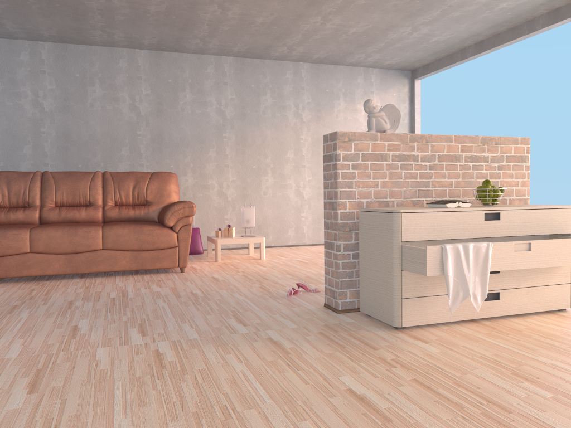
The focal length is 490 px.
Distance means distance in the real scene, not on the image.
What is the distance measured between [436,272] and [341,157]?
90 centimetres

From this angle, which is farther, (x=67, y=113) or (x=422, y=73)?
(x=422, y=73)

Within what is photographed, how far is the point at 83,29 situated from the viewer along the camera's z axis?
523cm

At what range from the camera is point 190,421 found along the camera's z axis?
1519mm

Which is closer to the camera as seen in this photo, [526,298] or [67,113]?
[526,298]

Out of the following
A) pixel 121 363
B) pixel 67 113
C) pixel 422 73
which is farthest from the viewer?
pixel 422 73

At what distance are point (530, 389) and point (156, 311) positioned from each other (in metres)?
2.07

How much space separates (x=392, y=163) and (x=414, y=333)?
1.03 metres

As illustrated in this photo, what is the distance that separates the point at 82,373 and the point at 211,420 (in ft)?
2.34

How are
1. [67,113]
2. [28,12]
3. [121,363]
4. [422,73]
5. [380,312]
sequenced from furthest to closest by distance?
[422,73], [67,113], [28,12], [380,312], [121,363]

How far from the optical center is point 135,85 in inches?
234

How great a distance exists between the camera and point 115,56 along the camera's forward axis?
5.86 metres

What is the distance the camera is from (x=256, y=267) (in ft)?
15.6

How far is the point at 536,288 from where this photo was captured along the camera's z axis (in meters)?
2.77

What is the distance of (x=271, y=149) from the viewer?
6.53 meters

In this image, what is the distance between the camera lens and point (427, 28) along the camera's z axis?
532cm

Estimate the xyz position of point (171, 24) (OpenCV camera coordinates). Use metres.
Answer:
(-1.18, -1.96, 5.11)

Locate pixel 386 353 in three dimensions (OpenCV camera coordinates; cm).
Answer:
(44, 61, 214)

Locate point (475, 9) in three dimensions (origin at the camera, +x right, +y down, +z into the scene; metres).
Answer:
(1.84, -1.98, 4.79)

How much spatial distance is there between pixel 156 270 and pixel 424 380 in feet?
10.9

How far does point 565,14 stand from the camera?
15.5 feet

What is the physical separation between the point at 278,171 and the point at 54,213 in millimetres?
2879

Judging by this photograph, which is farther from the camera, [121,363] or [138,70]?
[138,70]
